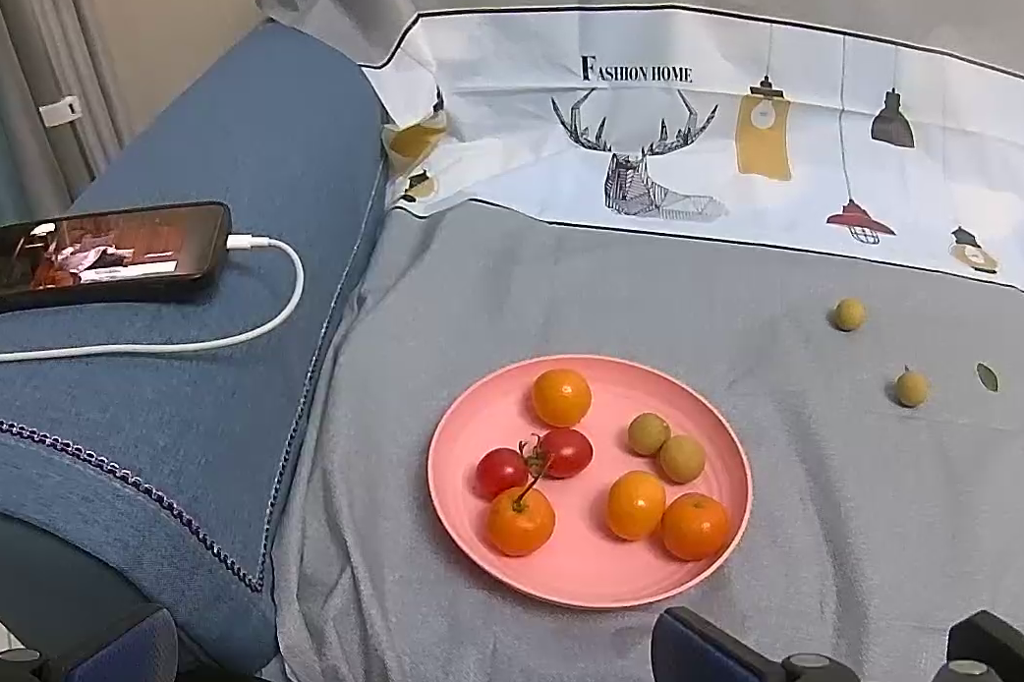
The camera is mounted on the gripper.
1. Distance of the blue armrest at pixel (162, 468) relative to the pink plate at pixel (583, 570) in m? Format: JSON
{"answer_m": 0.237}
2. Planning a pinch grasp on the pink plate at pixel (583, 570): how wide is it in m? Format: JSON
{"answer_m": 0.201}
